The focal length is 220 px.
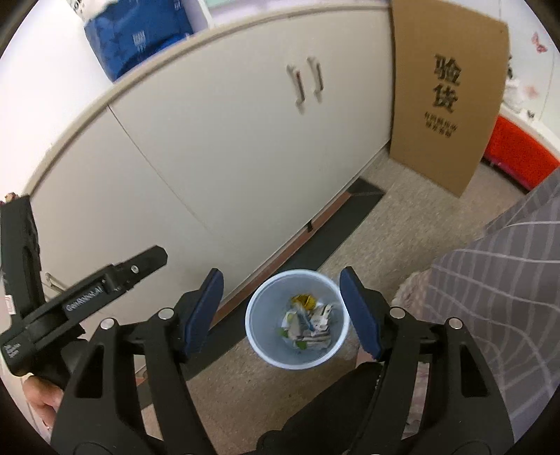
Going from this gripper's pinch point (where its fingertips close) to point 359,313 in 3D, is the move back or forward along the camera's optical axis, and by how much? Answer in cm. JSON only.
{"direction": "back", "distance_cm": 4.4}

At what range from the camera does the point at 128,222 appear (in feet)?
1.127

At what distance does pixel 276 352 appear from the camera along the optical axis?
0.496 metres

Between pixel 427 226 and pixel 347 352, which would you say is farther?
pixel 427 226

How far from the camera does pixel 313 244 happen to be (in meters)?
0.850

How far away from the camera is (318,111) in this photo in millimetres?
532

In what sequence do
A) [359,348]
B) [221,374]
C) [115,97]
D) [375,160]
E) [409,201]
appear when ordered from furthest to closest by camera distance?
[375,160], [409,201], [221,374], [359,348], [115,97]

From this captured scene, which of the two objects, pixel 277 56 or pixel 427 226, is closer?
pixel 277 56

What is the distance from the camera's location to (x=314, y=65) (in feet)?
1.411

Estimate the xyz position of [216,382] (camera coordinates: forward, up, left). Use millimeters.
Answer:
(607, -627, 244)

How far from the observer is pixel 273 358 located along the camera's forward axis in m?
0.433

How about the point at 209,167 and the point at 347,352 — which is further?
the point at 347,352

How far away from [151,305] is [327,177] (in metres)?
0.704

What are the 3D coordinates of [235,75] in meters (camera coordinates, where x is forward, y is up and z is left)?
(0.333, 0.261, 0.085)

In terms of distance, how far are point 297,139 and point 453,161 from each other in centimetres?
71.7

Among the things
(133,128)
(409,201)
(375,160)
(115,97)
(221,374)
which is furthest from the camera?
(375,160)

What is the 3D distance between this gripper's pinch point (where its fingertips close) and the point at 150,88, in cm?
33.6

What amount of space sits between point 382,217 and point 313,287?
45.6cm

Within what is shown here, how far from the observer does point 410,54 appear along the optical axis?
20.17 inches

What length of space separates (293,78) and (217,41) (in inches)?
7.98

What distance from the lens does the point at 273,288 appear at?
556 mm

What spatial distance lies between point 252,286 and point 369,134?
2.506 ft

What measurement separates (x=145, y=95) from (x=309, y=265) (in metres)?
0.744

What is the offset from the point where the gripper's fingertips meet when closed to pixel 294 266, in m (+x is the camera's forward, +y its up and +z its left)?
(0.689, -0.159, -0.051)

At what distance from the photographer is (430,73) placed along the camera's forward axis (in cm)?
51.4

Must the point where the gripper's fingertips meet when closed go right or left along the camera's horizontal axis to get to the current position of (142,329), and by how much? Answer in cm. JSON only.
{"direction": "left", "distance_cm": 5.6}

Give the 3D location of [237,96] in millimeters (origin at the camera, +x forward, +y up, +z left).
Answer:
(365, 230, 84)
